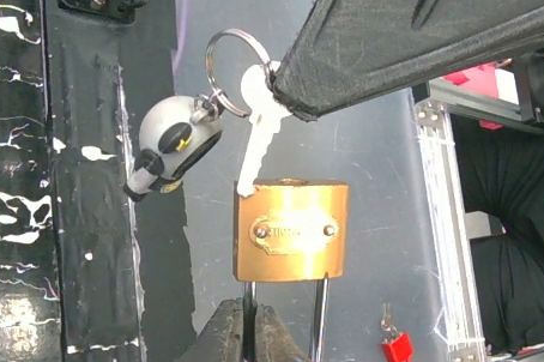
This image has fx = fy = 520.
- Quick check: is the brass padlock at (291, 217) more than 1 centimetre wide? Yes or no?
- yes
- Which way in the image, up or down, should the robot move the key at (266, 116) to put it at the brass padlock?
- down
